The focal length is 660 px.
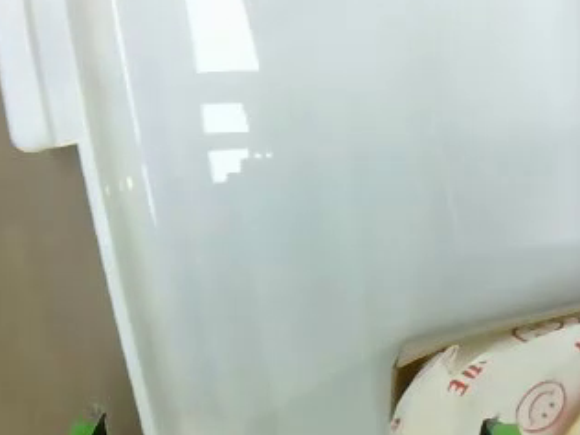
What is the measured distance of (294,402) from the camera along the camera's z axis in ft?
0.630

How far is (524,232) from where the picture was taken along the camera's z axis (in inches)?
7.35

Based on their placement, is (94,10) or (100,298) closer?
(94,10)

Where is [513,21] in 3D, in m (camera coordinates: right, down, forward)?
(0.063, -0.056, 0.177)

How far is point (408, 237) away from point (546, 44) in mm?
69

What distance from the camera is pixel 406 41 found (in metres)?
0.176

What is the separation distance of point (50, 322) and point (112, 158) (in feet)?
0.182

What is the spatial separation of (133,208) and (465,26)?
10.4cm

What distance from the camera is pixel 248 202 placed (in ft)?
0.595

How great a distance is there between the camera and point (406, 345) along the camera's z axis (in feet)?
0.600

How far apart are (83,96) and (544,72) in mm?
125

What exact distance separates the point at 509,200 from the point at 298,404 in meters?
0.086

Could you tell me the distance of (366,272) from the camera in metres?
0.187

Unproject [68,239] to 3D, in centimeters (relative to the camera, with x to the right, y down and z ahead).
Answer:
(-6.4, 0.6, 18.6)

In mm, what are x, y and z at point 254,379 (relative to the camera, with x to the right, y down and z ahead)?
(-10, 47, 190)

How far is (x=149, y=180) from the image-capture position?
178mm

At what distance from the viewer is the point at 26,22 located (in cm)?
15.2

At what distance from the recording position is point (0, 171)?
0.182 metres
